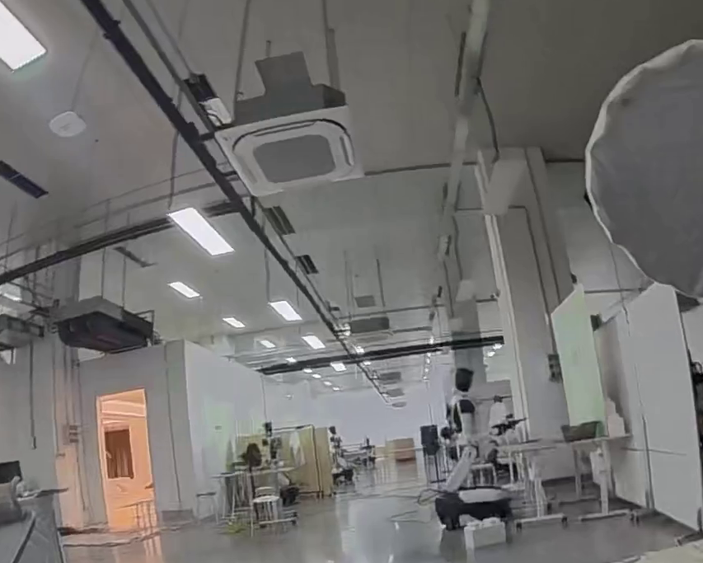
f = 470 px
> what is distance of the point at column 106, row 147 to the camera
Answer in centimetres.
589.1
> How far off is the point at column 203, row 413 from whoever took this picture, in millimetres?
7229
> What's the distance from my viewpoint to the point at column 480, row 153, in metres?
6.681
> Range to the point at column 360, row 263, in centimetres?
913.3
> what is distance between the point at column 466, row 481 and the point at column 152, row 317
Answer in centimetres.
618.6
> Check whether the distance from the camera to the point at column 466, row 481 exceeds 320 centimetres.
Yes
